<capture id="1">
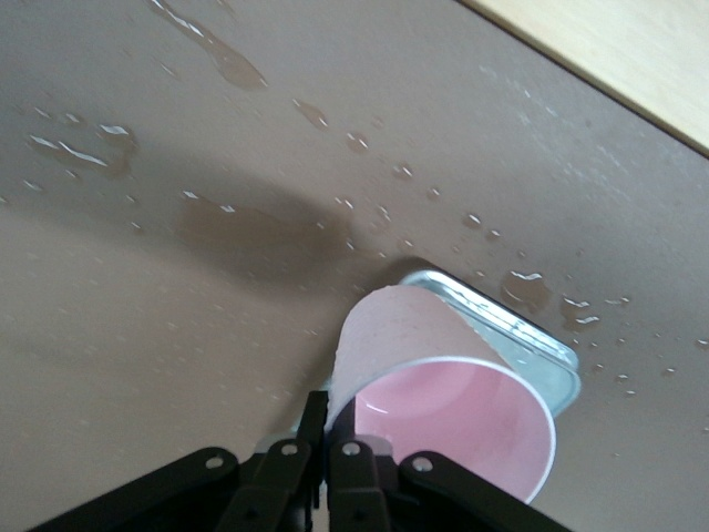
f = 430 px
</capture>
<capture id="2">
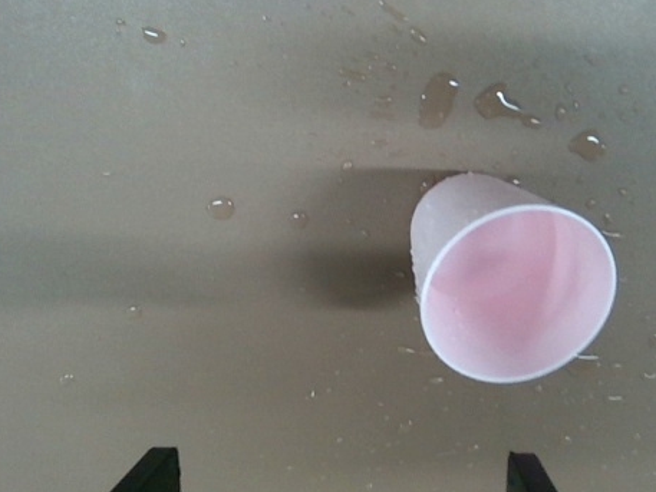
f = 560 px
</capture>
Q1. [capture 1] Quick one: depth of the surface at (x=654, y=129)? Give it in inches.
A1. About 10 inches

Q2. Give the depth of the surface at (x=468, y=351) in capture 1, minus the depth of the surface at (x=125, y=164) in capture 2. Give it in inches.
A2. -5 inches

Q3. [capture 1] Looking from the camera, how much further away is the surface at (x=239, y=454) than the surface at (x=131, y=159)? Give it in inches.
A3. About 4 inches

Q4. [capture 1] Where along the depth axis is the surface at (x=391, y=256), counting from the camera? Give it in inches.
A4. About 11 inches

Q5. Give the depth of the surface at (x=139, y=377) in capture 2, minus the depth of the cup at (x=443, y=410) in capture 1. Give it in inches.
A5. 5 inches

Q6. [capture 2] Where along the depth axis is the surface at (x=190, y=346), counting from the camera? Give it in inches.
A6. About 12 inches

